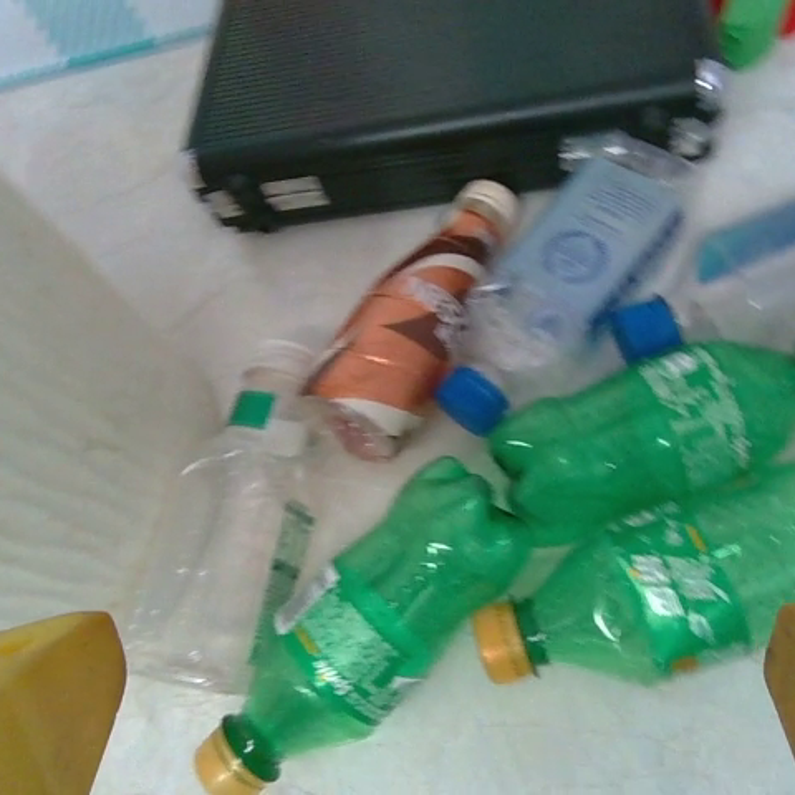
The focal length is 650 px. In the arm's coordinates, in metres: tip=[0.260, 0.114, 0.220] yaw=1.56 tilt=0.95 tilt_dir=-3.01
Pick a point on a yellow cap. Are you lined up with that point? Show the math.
Yellow cap: pixel (501, 646)
Where the gripper would land, going straight down: (542, 703)
Offset right in the picture ≈ -0.011 m
Offset up in the picture ≈ 0.018 m
Picture right, in the arm's axes = (cos(yaw), sin(yaw)) = (cos(1.56), sin(1.56)) = (0.011, 1.000)
Picture up, in the arm's axes = (-sin(yaw), cos(yaw)) = (-1.000, 0.011)
Move = offset right × picture right + offset up × picture up = -0.011 × (0.011, 1.000) + 0.018 × (-1.000, 0.011) = (-0.018, -0.011) m
Target = tip + move = (0.260, 0.114) + (-0.018, -0.011) = (0.242, 0.103) m
Length of the move = √((-0.018)² + (-0.011)²) = 0.021 m
Lined up (within 0.02 m)? 0.021 ≥ 0.02, so no
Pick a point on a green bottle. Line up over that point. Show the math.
Green bottle: pixel (703, 413)
Where the gripper would land, going straight down: (542, 703)
Offset right in the picture ≈ 0.073 m
Offset up in the picture ≈ 0.097 m
Picture right, in the arm's axes = (cos(yaw), sin(yaw)) = (cos(1.56), sin(1.56)) = (0.011, 1.000)
Picture up, in the arm's axes = (-sin(yaw), cos(yaw)) = (-1.000, 0.011)
Move = offset right × picture right + offset up × picture up = 0.073 × (0.011, 1.000) + 0.097 × (-1.000, 0.011) = (-0.096, 0.074) m
Target = tip + move = (0.260, 0.114) + (-0.096, 0.074) = (0.164, 0.188) m
Length of the move = √((-0.096)² + 0.074²) = 0.121 m
Already lined up (within 0.02 m)? 0.121 ≥ 0.02, so no
